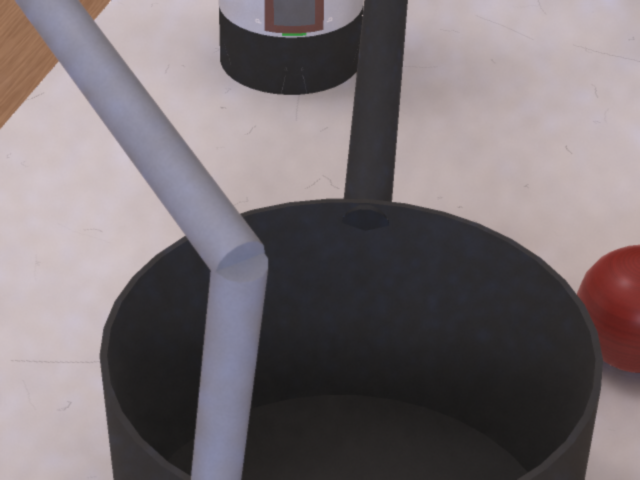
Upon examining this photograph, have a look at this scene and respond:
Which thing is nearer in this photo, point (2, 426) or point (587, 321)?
point (587, 321)

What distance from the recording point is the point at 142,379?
0.774 metres

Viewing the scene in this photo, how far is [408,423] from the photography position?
841 mm

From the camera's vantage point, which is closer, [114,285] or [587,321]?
[587,321]

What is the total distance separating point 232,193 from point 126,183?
0.060 m

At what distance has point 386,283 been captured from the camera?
816mm

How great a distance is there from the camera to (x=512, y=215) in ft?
3.224

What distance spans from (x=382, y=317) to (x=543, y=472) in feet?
0.603

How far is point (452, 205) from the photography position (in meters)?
0.990

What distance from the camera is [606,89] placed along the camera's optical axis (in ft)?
3.572

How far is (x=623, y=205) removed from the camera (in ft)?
3.254

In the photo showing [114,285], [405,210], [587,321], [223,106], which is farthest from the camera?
[223,106]

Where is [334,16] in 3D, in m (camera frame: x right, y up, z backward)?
(0.009, 0.132, -1.056)

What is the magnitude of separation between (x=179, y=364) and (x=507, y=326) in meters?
0.147

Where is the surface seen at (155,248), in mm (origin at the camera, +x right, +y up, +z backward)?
(-88, -5, -954)

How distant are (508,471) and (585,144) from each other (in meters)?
0.284

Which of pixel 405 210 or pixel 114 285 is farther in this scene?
pixel 114 285

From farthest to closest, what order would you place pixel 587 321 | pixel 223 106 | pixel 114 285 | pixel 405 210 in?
pixel 223 106 → pixel 114 285 → pixel 405 210 → pixel 587 321

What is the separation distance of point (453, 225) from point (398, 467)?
11.7 centimetres

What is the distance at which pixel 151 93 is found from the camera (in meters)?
1.078

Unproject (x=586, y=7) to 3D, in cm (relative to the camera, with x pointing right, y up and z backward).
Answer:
(17.4, 15.2, -116.9)

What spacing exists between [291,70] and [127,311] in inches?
14.06

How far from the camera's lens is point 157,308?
769 mm
